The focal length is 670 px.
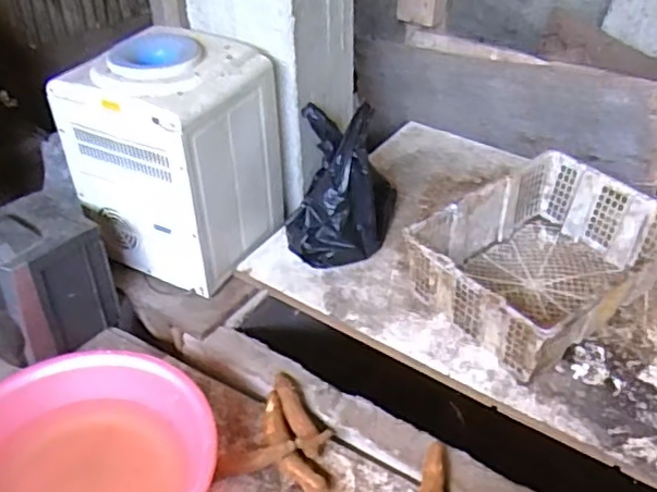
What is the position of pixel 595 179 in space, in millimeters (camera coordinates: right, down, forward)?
(578, -145, 1433)

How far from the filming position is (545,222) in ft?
5.078

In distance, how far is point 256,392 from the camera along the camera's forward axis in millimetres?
1242

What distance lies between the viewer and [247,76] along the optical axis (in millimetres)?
1252

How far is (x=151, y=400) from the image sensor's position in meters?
1.137

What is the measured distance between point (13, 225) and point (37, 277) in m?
0.122

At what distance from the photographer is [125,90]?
47.05 inches

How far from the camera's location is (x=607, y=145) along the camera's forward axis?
164.9 centimetres

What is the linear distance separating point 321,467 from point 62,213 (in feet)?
2.217

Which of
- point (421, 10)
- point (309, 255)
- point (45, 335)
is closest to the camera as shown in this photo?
point (45, 335)

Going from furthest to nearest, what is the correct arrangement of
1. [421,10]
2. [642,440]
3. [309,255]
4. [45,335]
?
1. [421,10]
2. [309,255]
3. [45,335]
4. [642,440]

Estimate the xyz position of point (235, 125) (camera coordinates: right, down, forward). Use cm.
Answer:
(-17.5, -22.8, 126.8)

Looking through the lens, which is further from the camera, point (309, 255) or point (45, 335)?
point (309, 255)

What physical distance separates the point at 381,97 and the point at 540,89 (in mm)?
468

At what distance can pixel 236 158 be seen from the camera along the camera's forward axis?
1.304m

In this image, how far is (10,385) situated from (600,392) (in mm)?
1005

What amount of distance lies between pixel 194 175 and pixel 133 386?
381 mm

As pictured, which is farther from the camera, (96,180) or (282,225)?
(282,225)

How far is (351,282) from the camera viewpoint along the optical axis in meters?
1.391

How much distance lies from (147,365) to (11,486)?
0.266 metres

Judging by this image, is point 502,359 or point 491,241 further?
point 491,241

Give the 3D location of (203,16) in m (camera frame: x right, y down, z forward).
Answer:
(-0.261, -0.478, 1.398)

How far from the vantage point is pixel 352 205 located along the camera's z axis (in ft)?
4.525
